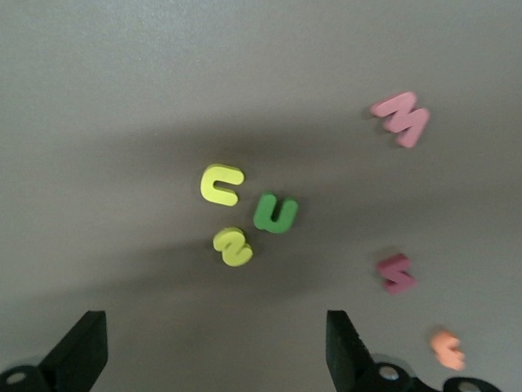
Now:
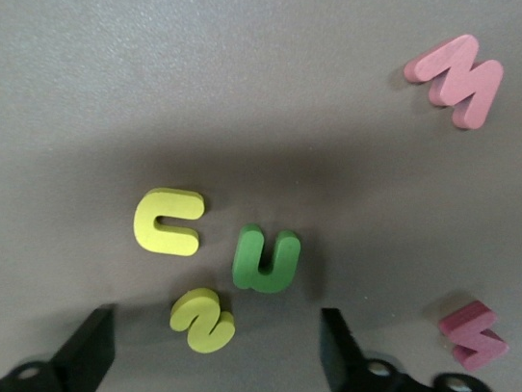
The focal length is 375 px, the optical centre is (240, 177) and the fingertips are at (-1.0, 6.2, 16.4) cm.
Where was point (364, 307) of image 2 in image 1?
[330, 250]
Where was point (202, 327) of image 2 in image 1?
[232, 250]
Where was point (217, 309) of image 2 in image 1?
[242, 240]
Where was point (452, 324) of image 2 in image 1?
[384, 265]
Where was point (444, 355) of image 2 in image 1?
[376, 285]
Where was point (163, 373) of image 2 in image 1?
[205, 277]
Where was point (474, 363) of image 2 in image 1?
[394, 290]
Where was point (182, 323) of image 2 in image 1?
[220, 246]
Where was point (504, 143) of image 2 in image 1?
[427, 158]
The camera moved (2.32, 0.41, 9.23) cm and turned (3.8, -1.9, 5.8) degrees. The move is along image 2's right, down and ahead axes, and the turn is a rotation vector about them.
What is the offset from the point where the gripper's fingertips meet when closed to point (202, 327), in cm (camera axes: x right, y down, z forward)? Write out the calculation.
Same point in image 1: (232, 250)
Lens distortion: small
With the camera's turn undone = (232, 250) rotated by (-3.8, 1.9, -5.8) degrees = (253, 276)
Shift in x = 253 - 202 = 51 px
Pixels from centre = 253 - 240 = 13 px
Depth = (focal length * move right - pixels from centre * move ahead) / shift = (375 * 2.32 - 13 * 9.23) / 51 = (870 - 119.99) / 51 = 750.01 / 51 = 14.7 cm
Right of the camera = (x - centre x) * depth / focal length = (202 - 240) * 14.7 / 375 = -1.5 cm
Down from the camera = (y - centre y) * depth / focal length = (327 - 177) * 14.7 / 375 = 5.9 cm
From the fingertips = (right, down, depth) - fingertips = (-1.5, 5.9, 14.7) - (-1.0, 6.2, 16.4) = (-0.5, -0.3, -1.7) cm
Is that point where the fingertips would close? yes
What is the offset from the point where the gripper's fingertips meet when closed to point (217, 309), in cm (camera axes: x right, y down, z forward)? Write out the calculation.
Same point in image 1: (242, 240)
Lens distortion: small
With the camera's turn undone = (242, 240) rotated by (-3.8, 1.9, -5.8) degrees = (262, 265)
Shift in x = 262 - 217 = 45 px
Pixels from centre = 262 - 240 = 22 px
Depth = (focal length * move right - pixels from centre * move ahead) / shift = (375 * 2.32 - 22 * 9.23) / 45 = (870 - 203.06) / 45 = 666.94 / 45 = 14.8 cm
Right of the camera = (x - centre x) * depth / focal length = (217 - 240) * 14.8 / 375 = -0.9 cm
Down from the camera = (y - centre y) * depth / focal length = (309 - 177) * 14.8 / 375 = 5.2 cm
From the fingertips = (right, down, depth) - fingertips = (-0.9, 5.2, 14.8) - (-1.0, 6.2, 16.4) = (0.1, -1.0, -1.6) cm
Is that point where the fingertips would close? maybe
